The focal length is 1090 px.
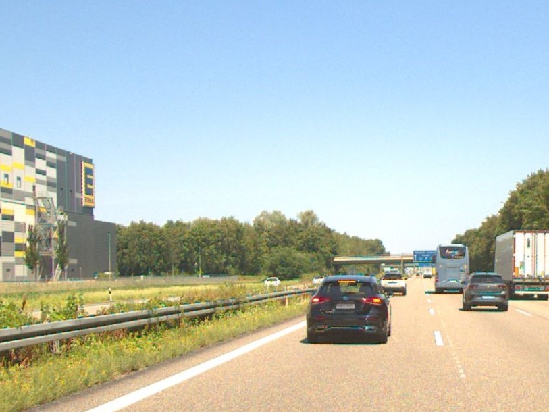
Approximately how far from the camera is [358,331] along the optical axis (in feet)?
71.1

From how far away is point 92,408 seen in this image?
40.9ft

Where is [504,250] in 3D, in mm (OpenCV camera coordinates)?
(13192, 2414, 61652)

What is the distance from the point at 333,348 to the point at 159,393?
8.40 m

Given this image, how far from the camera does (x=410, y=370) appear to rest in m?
16.9

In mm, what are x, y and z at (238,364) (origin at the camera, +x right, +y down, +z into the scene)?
(-604, 2507, 18250)

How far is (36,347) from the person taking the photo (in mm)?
18020

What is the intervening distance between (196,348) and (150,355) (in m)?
3.32

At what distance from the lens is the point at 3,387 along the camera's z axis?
41.7 feet

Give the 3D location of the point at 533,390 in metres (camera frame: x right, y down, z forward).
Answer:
(3.37, 2.30, 13.92)

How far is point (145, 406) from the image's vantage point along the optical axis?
12.5 meters

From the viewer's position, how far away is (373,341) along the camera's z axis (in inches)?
952

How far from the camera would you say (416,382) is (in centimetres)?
1496

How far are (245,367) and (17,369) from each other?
139 inches

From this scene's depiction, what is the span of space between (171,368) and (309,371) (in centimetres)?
231

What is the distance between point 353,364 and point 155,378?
3986 millimetres

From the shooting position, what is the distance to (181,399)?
13.2 m
